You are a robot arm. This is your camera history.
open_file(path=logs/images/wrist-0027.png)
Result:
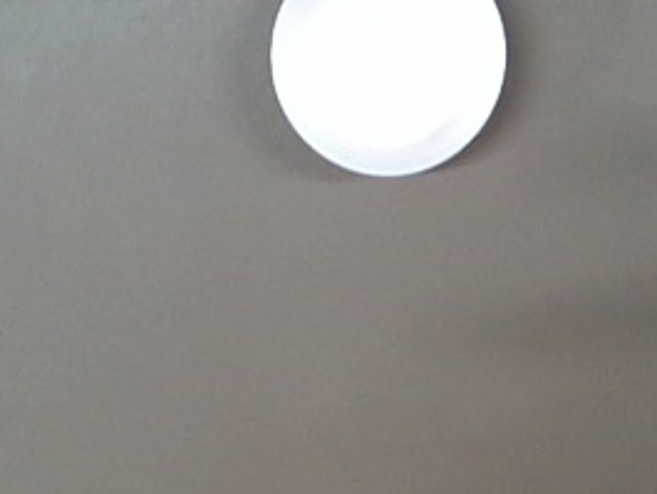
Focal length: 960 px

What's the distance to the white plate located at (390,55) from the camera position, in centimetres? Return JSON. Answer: {"estimate_cm": 53.1}
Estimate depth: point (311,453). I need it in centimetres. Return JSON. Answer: {"estimate_cm": 59.0}
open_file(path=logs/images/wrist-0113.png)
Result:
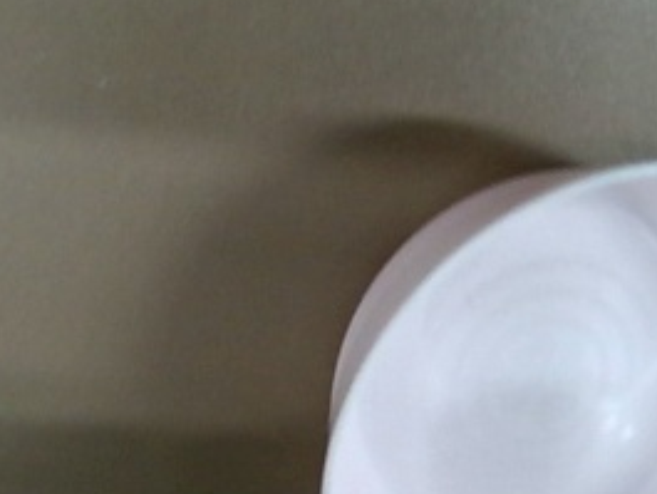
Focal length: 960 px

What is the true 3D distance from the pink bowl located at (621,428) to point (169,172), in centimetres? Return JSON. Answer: {"estimate_cm": 11.3}
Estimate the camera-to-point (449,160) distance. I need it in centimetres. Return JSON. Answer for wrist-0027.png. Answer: {"estimate_cm": 55.3}
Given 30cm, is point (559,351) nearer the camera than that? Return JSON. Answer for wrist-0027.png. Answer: {"estimate": false}
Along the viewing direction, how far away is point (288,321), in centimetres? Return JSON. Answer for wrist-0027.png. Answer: {"estimate_cm": 57.7}
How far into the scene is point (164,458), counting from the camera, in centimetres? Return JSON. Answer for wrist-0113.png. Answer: {"estimate_cm": 20.2}
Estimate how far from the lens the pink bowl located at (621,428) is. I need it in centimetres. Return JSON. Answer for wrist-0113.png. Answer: {"estimate_cm": 21.1}
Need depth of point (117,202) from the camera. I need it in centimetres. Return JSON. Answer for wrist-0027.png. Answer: {"estimate_cm": 57.3}
